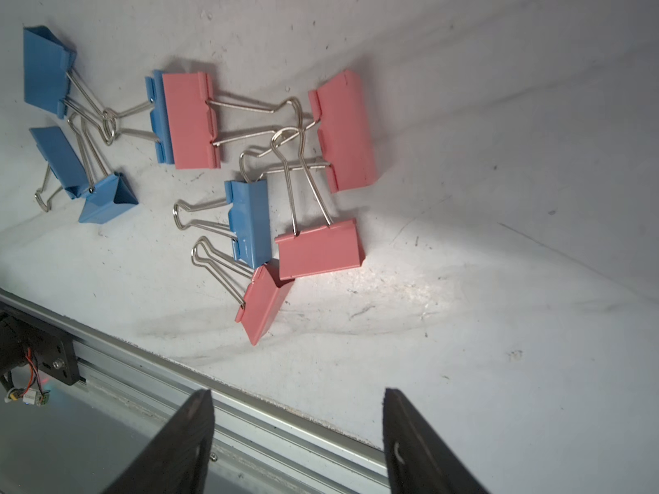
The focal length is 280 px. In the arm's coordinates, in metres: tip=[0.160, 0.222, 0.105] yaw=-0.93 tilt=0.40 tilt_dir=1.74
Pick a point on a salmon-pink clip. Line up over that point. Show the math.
Salmon-pink clip: at (262, 299)
Where the gripper would land: (348, 295)
Error right in the picture ≈ -0.055 m
Error up in the picture ≈ -0.007 m
Picture right, in the arm's axes = (cos(yaw), sin(yaw)) = (cos(-0.93), sin(-0.93)) = (0.598, -0.802)
Picture up, in the arm's axes = (-sin(yaw), cos(yaw)) = (0.802, 0.598)
Move = error right × picture right + error up × picture up = -0.055 × (0.598, -0.802) + (-0.007) × (0.802, 0.598) = (-0.039, 0.040) m
New position = tip + move = (0.160, 0.222) + (-0.039, 0.040) = (0.121, 0.262) m
Distance to move = √((-0.039)² + 0.040²) = 0.056 m
Already lined up (within 0.02 m)? 0.056 ≥ 0.02, so no
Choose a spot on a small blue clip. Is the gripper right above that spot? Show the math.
Small blue clip: at (48, 62)
Where the gripper would land: (348, 295)
Error right in the picture ≈ -0.214 m
Error up in the picture ≈ 0.135 m
Picture right, in the arm's axes = (cos(yaw), sin(yaw)) = (cos(-0.93), sin(-0.93)) = (0.598, -0.802)
Picture up, in the arm's axes = (-sin(yaw), cos(yaw)) = (0.802, 0.598)
Move = error right × picture right + error up × picture up = -0.214 × (0.598, -0.802) + 0.135 × (0.802, 0.598) = (-0.020, 0.252) m
New position = tip + move = (0.160, 0.222) + (-0.020, 0.252) = (0.140, 0.474) m
Distance to move = √((-0.020)² + 0.252²) = 0.253 m
Lined up (within 0.02 m)? 0.253 ≥ 0.02, so no
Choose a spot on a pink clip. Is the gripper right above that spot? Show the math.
Pink clip: at (336, 100)
Where the gripper would land: (348, 295)
Error right in the picture ≈ -0.009 m
Error up in the picture ≈ 0.102 m
Picture right, in the arm's axes = (cos(yaw), sin(yaw)) = (cos(-0.93), sin(-0.93)) = (0.598, -0.802)
Picture up, in the arm's axes = (-sin(yaw), cos(yaw)) = (0.802, 0.598)
Move = error right × picture right + error up × picture up = -0.009 × (0.598, -0.802) + 0.102 × (0.802, 0.598) = (0.076, 0.068) m
New position = tip + move = (0.160, 0.222) + (0.076, 0.068) = (0.236, 0.290) m
Distance to move = √(0.076² + 0.068²) = 0.102 m
Lined up (within 0.02 m)? 0.102 ≥ 0.02, so no
